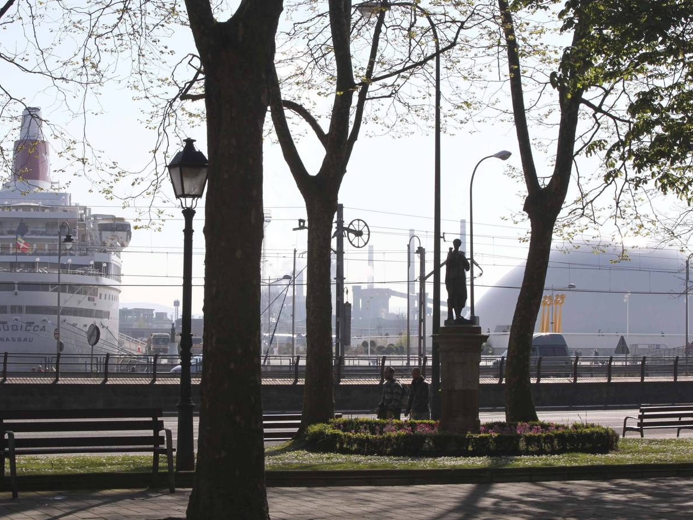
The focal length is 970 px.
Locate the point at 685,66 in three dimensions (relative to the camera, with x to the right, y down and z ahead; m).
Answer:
(4.96, -2.83, 14.39)

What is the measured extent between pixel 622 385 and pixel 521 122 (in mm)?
19757

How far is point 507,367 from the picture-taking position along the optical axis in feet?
59.2

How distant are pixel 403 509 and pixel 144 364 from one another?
78.9ft

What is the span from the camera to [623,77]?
46.4 ft

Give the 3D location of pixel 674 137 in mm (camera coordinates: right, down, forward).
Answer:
(4641, -1737, 13893)

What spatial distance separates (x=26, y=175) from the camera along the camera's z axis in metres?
59.9

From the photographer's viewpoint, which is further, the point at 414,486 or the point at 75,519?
the point at 414,486

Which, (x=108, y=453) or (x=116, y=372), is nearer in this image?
(x=108, y=453)

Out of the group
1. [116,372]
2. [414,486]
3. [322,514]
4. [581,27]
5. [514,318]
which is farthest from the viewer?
[116,372]

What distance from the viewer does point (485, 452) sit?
1441 centimetres

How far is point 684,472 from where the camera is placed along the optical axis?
40.5ft

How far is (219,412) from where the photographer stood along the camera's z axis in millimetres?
6971

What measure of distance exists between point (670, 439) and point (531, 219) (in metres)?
5.11

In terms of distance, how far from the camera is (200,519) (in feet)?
22.6

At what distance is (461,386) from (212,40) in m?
9.64

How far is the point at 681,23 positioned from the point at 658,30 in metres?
0.38

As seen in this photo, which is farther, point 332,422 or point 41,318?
point 41,318

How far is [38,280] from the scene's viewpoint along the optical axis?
5516cm

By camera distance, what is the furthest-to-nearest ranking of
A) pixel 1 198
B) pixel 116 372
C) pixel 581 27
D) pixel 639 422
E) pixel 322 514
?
1. pixel 1 198
2. pixel 116 372
3. pixel 639 422
4. pixel 581 27
5. pixel 322 514

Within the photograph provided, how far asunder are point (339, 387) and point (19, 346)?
29644 millimetres

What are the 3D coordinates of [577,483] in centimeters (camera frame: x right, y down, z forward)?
(269, 260, 1137)

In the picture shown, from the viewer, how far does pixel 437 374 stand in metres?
23.8
